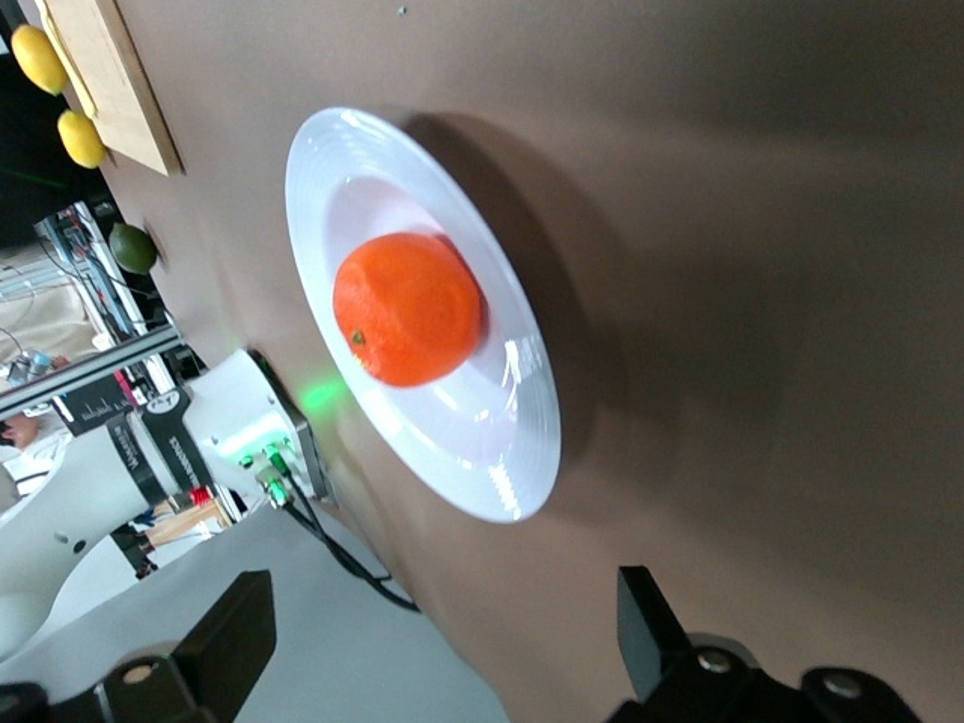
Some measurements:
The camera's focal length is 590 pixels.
To be in line with the plate located at (476, 430), the fingertips should slide 0.7 cm to the right.
The up/down move of the end effector in its own frame that lines it up with the plate located at (476, 430) is 0.4 cm up.
Distance from the fingertips to the orange located at (407, 300): 12.7 cm.
Only counting the approach direction, the plate located at (476, 430) is forward of the fingertip plane by 16.2 cm.
